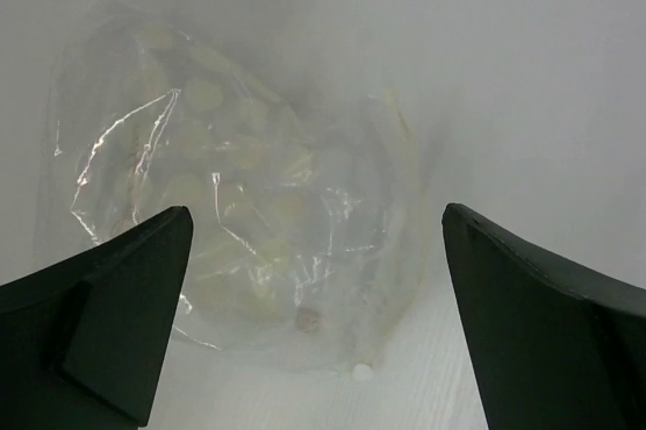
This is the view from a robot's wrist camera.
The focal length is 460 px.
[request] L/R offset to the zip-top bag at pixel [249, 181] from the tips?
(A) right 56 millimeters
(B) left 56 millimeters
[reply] B
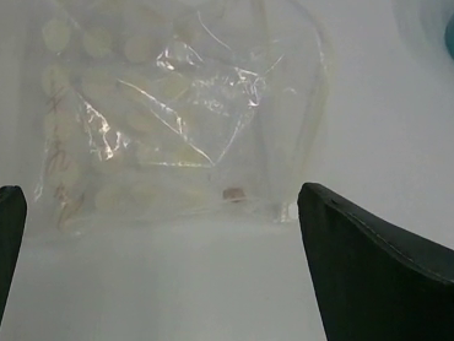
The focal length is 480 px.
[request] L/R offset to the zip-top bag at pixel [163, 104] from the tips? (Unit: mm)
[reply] right 3 millimeters
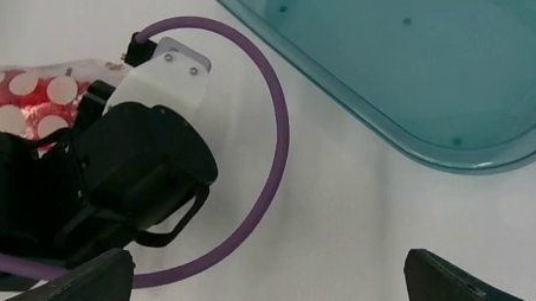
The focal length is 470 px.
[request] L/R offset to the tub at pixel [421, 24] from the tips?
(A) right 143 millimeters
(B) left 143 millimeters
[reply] A
